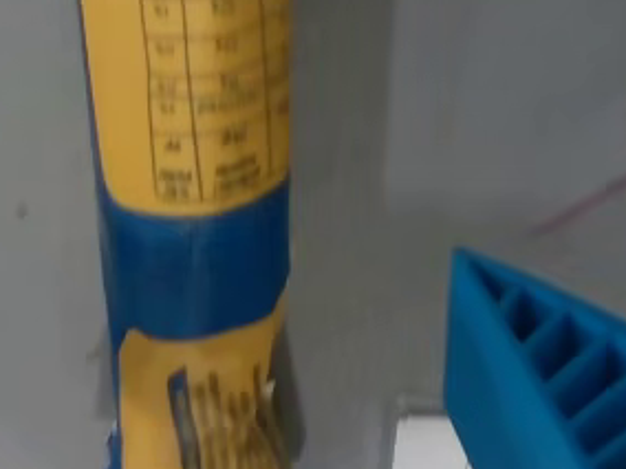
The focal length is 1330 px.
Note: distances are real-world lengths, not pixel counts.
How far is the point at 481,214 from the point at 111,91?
0.077 m

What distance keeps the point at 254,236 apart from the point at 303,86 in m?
0.035

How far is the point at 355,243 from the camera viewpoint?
0.247 m

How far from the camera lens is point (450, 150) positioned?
24.1cm

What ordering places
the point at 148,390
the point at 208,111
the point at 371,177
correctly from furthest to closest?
1. the point at 371,177
2. the point at 148,390
3. the point at 208,111

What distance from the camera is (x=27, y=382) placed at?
0.253 meters

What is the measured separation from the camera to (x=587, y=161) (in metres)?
0.244

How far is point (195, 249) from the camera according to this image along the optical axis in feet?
0.688

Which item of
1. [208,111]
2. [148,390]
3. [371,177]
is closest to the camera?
[208,111]

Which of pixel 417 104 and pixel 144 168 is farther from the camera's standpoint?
pixel 417 104

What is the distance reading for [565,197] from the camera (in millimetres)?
246

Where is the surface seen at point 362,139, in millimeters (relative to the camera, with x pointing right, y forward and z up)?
(9, 239, 17)

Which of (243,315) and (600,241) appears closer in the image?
(243,315)

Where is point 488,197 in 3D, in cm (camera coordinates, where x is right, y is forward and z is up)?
(3.1, 24.5, 0.7)

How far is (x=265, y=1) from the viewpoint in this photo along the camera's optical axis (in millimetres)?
199

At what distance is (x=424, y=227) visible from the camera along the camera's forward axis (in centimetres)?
24.7

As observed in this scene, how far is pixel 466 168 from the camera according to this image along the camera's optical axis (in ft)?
0.797

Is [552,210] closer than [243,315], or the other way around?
[243,315]

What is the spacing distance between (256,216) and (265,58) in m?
0.026

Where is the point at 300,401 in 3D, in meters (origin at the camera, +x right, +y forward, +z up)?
(-0.002, 0.259, -0.033)

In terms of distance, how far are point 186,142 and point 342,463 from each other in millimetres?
90

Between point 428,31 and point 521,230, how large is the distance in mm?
42

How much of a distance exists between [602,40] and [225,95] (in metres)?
0.072
